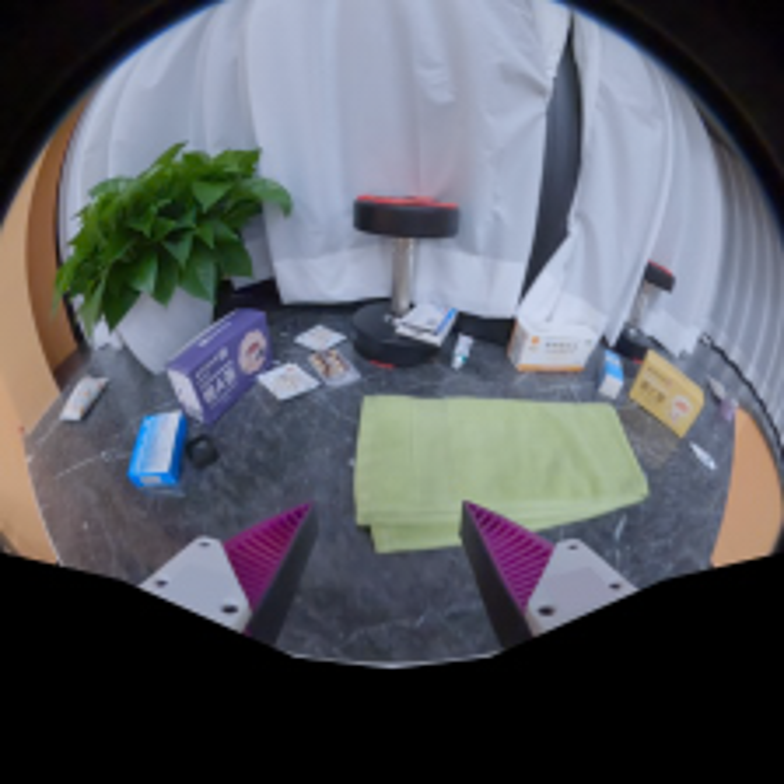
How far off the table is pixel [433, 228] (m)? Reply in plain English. Pixel [433, 228] is 0.230 metres above the table.
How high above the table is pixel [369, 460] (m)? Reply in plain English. Relative to the table, the height of pixel [369, 460] is 0.018 metres.
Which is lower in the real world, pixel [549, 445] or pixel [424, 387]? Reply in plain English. The one that's lower is pixel [424, 387].
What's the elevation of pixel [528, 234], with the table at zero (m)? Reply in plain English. Pixel [528, 234] is 0.236 metres above the table.
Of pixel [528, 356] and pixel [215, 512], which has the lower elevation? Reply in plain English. The one that's lower is pixel [215, 512].
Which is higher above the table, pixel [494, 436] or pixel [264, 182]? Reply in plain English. The one that's higher is pixel [264, 182].
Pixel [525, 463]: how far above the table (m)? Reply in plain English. Pixel [525, 463] is 0.021 metres above the table.
